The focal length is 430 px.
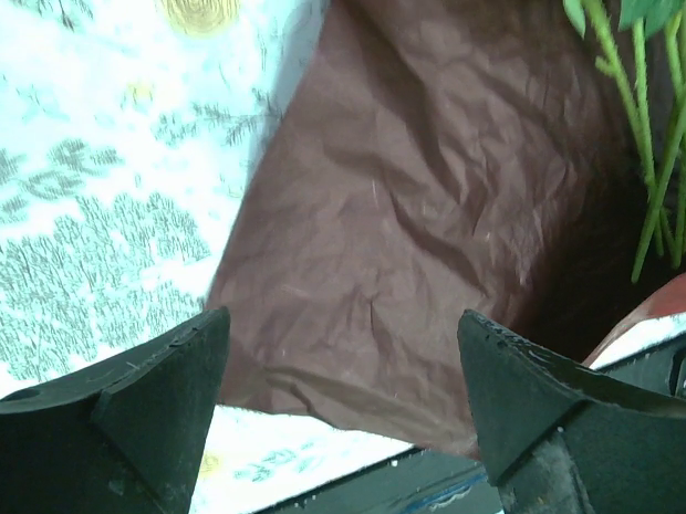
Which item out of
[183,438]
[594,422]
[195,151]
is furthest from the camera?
[195,151]

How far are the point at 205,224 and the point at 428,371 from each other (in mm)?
198

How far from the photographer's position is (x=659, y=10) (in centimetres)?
23.2

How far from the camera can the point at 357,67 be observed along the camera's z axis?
0.24 m

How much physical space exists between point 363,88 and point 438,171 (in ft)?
0.23

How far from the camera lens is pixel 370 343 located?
0.30 m

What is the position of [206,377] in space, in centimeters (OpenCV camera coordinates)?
(-4.0, 3.5, 12.5)

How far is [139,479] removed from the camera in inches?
3.40

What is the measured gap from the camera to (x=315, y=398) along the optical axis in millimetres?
305

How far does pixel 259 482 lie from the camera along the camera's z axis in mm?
315

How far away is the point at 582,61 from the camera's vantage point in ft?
0.91

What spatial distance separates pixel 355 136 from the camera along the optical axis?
0.25 m

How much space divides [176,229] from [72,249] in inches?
2.07

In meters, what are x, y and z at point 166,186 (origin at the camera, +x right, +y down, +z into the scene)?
(-0.093, -0.037, 0.228)

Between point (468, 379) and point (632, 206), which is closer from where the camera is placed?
point (468, 379)

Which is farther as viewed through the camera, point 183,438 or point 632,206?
point 632,206

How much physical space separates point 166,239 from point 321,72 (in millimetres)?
124

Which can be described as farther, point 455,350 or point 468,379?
point 455,350

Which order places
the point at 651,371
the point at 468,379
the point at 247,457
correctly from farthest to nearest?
the point at 651,371
the point at 247,457
the point at 468,379

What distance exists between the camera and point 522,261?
321 millimetres

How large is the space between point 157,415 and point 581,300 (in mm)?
355

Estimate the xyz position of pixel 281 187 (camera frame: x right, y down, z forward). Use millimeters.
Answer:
(-35, -40, 247)

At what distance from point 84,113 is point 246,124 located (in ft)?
0.25
